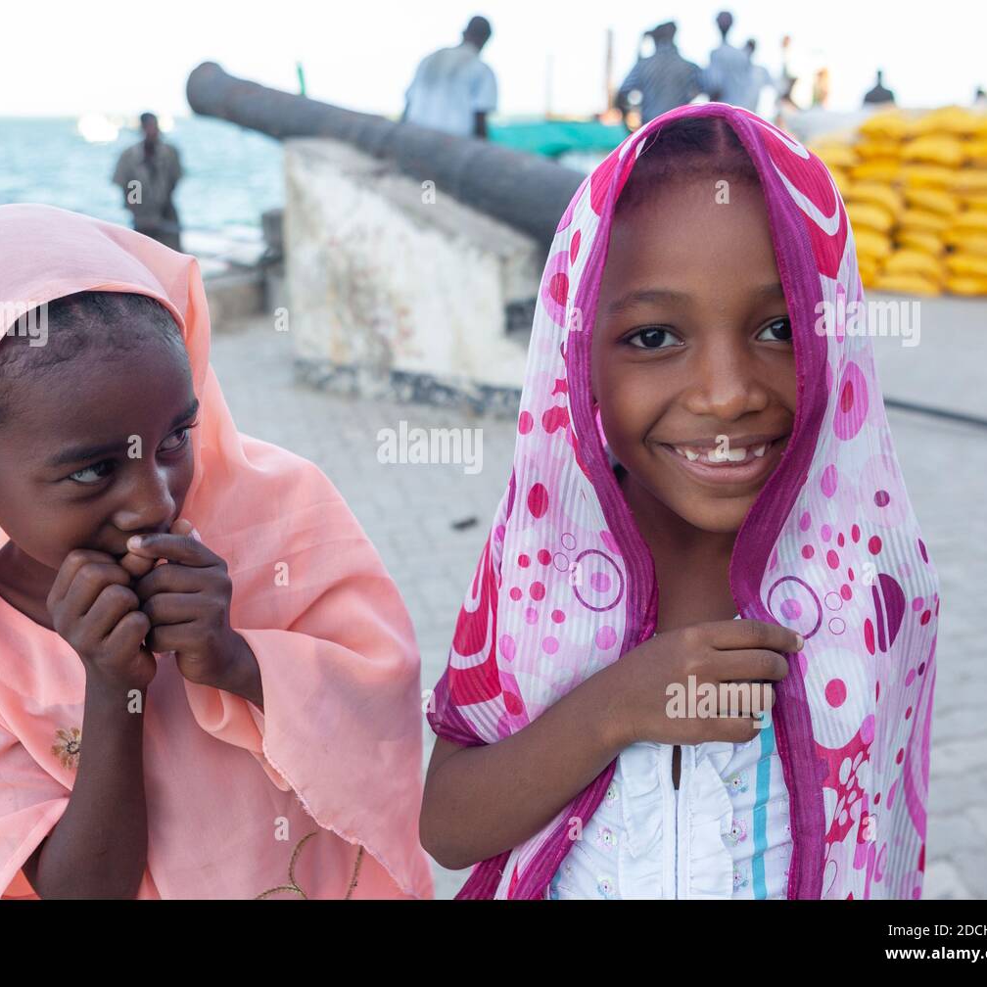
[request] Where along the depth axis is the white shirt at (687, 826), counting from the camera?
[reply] Roughly 71.9 cm.
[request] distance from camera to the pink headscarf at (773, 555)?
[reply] Roughly 73.4 cm.
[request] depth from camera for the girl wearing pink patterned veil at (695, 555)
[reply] Roughly 76.9 cm.
